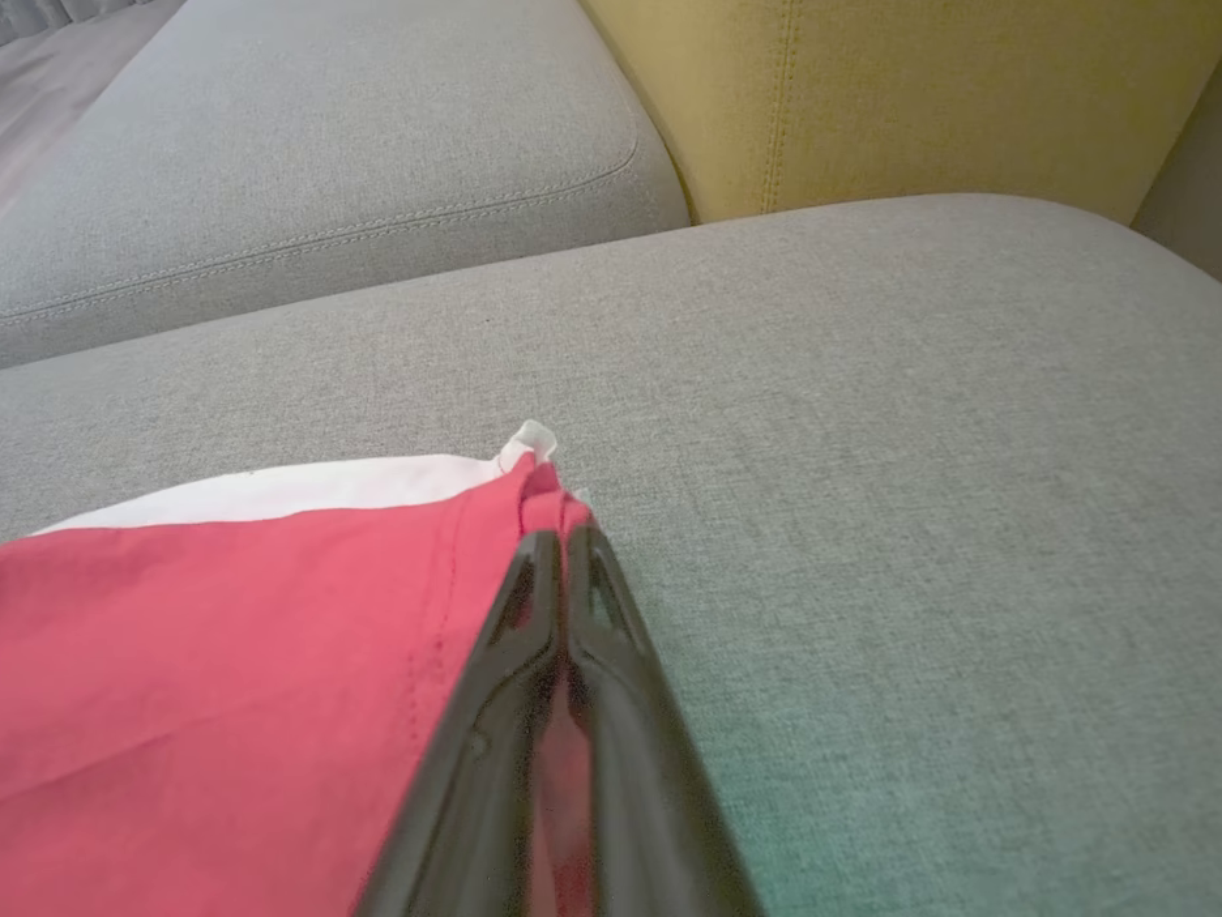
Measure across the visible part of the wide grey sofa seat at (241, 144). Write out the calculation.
Real size ≈ 49.2 cm
Opposite edges: (25, 190), (617, 66)
Apparent size = √((617 − 25)² + (190 − 66)²) = 605 px
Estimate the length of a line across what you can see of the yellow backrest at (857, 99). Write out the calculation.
Real size ≈ 35.7 cm
Opposite edges: (642, 99), (1195, 99)
Apparent size = 1195 − 642 = 553 px
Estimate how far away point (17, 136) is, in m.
1.797
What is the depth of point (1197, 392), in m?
0.204
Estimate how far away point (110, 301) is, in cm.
43.6
